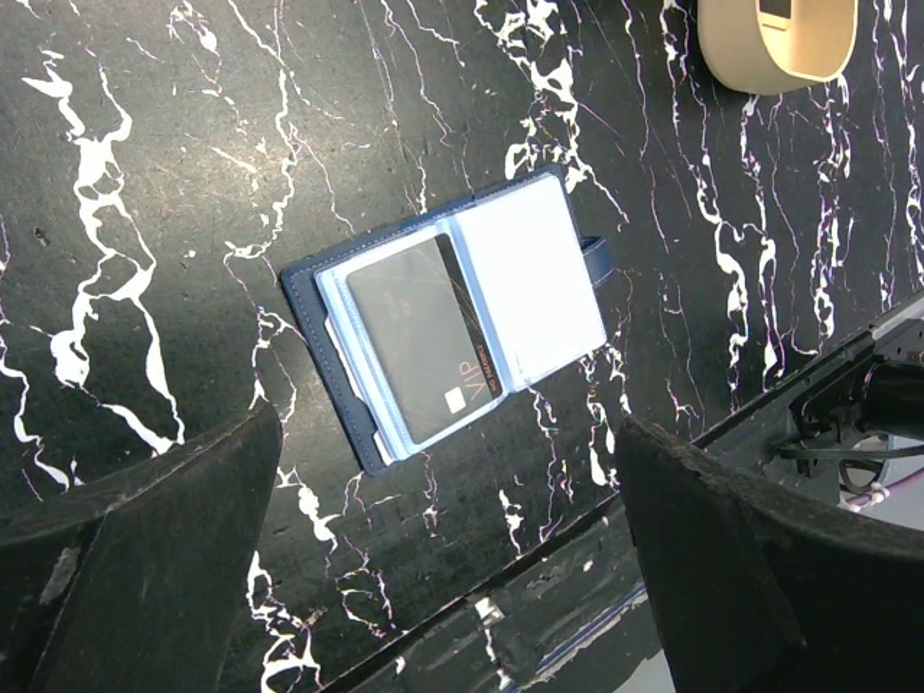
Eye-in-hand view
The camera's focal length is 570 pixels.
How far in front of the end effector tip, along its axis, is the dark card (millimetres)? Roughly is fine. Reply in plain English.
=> For the fingertips to be even with the dark card, the arm must advance 90 millimetres.
